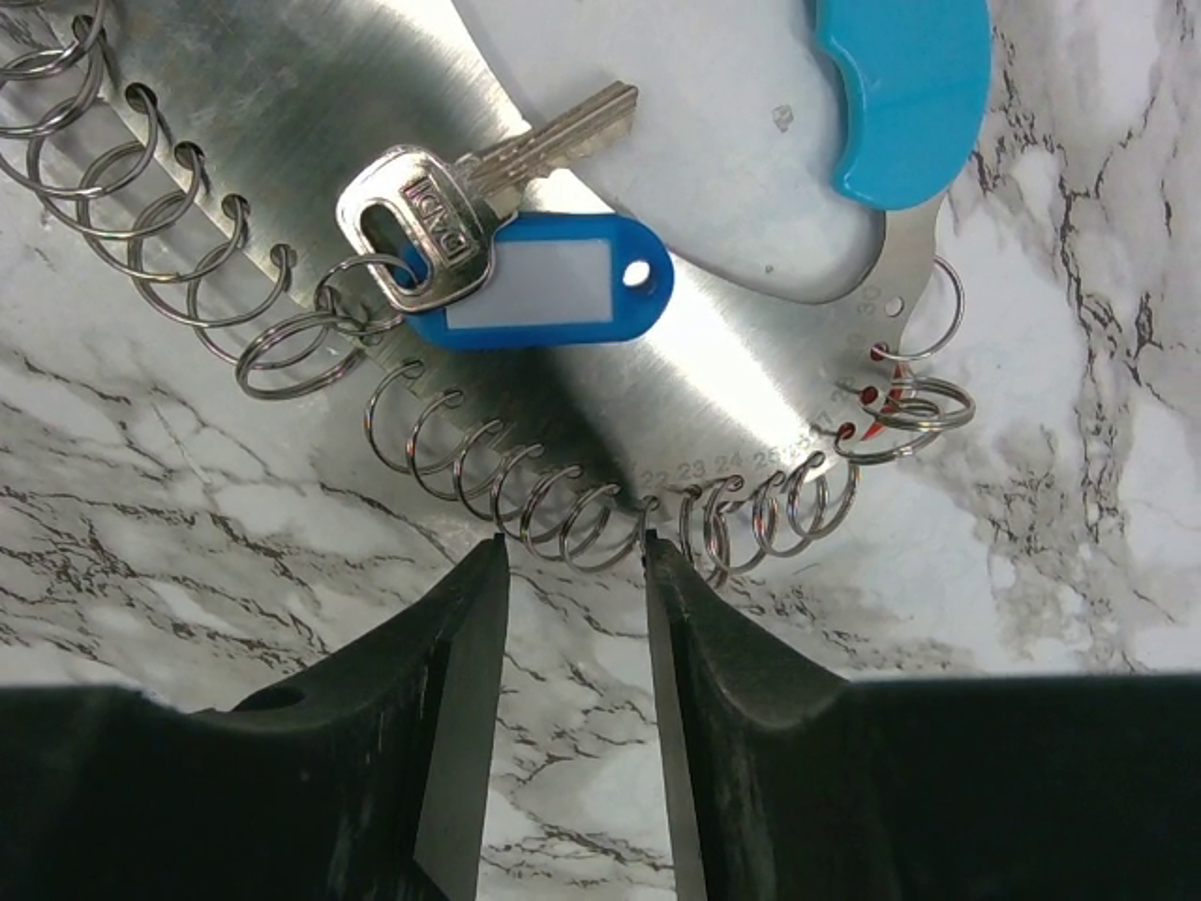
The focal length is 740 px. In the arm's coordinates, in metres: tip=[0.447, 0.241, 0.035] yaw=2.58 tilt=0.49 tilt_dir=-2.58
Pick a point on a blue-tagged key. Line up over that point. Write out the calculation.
Blue-tagged key: at (577, 280)
Going straight down, the gripper lands at: (562, 515)
Gap right in the image ≈ 0.003 m
Gap up in the image ≈ 0.054 m
Image right, in the arm's axes = (cos(yaw), sin(yaw)) = (cos(2.58), sin(2.58)) = (-0.846, 0.533)
Image up, in the arm's axes = (-sin(yaw), cos(yaw)) = (-0.533, -0.846)
Move = gap right × image right + gap up × image up = 0.003 × (-0.846, 0.533) + 0.054 × (-0.533, -0.846) = (-0.031, -0.044) m
Target = tip + move = (0.447, 0.241) + (-0.031, -0.044) = (0.416, 0.197) m
Length of the move = √((-0.031)² + (-0.044)²) = 0.054 m
Lined up to begin with (within 0.02 m)? 0.054 ≥ 0.02, so no
